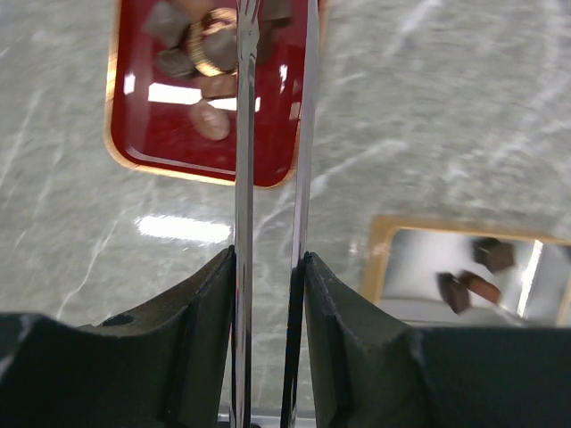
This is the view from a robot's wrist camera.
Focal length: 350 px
the small brown chocolate at column 211, row 120 horizontal side vs hand = left
the red tray at column 152, row 137 left-right relation to gripper = left
the red tray at column 152, row 137 offset from the fingertips along pointing direction = 175 millimetres
